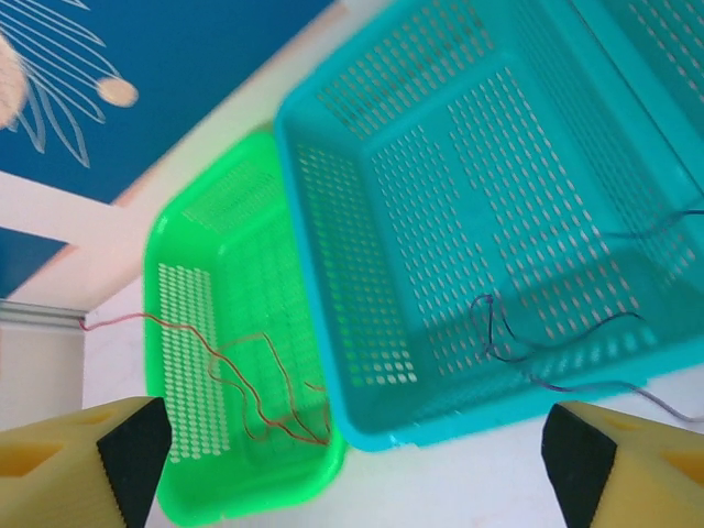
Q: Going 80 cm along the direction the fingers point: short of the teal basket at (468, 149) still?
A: no
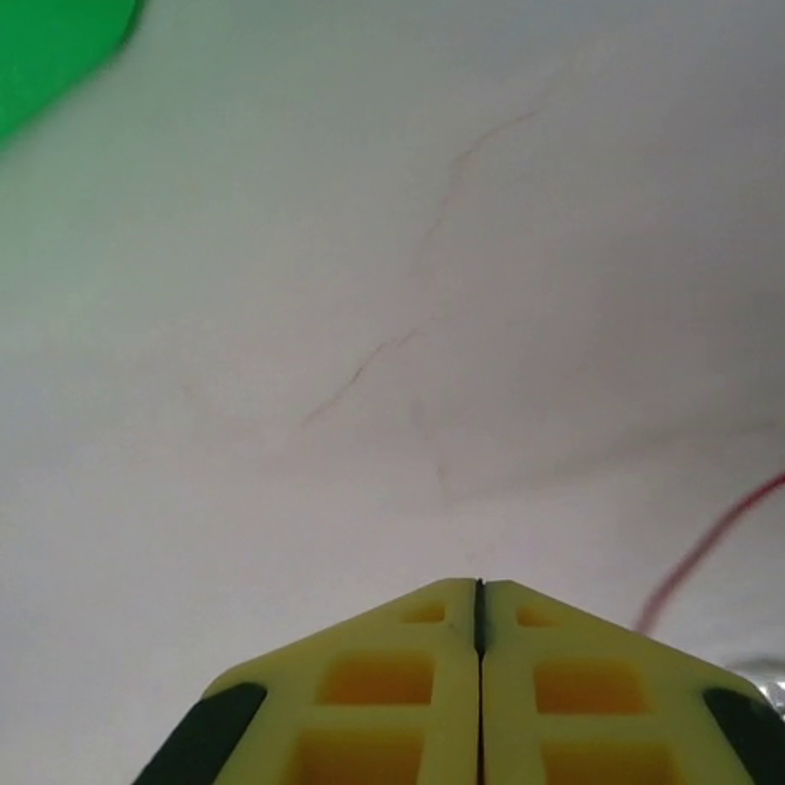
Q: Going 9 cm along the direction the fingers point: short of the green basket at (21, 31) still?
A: yes
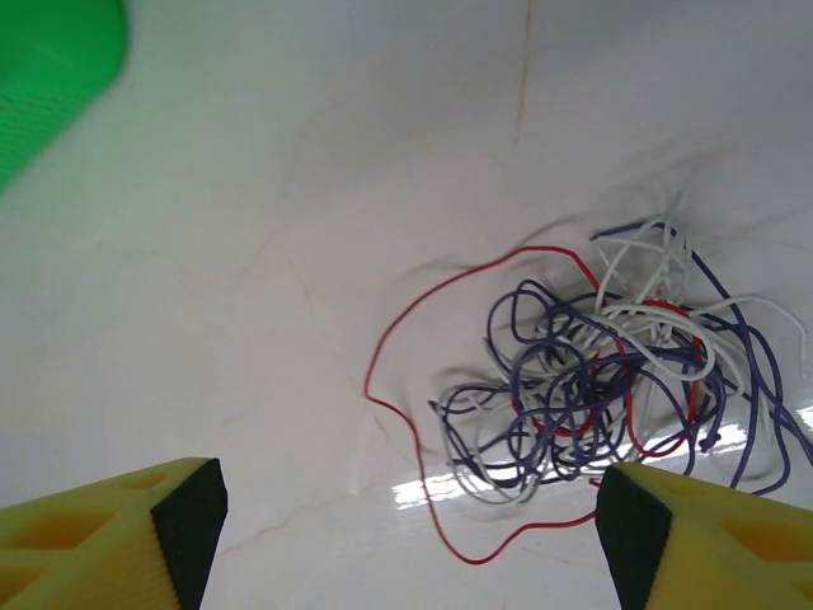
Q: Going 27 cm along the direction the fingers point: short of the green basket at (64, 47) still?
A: no
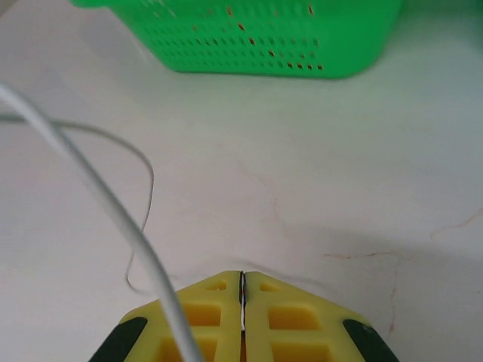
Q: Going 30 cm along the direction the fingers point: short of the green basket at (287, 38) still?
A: no
